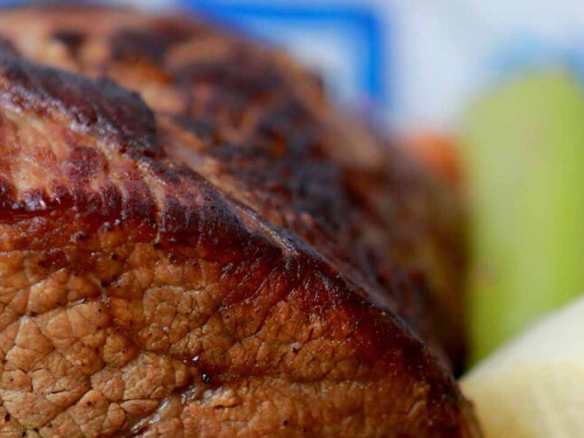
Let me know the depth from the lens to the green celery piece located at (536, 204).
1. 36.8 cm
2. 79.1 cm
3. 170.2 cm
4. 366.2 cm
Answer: 1
